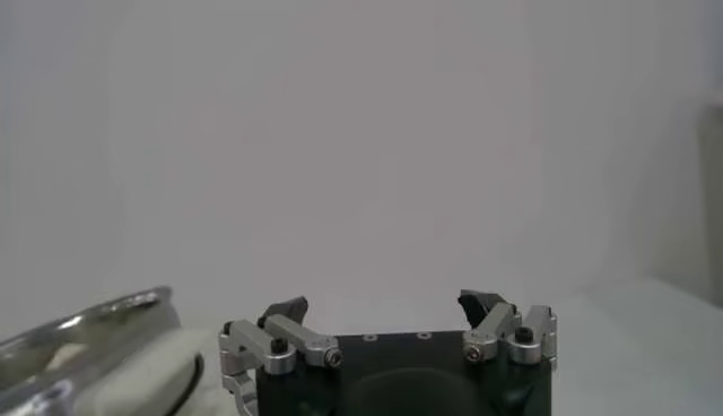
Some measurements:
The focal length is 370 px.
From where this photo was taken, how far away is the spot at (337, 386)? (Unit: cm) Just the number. 13.3
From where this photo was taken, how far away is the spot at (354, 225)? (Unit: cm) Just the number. 54.7
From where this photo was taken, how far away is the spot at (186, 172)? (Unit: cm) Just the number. 54.7
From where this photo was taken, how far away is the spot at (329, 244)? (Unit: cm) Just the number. 55.7
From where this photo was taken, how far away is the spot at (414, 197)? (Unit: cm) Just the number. 53.1
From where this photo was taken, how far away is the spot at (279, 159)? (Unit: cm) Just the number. 53.3
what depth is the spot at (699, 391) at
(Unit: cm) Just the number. 31.5
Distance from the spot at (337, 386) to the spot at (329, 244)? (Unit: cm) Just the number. 42.7
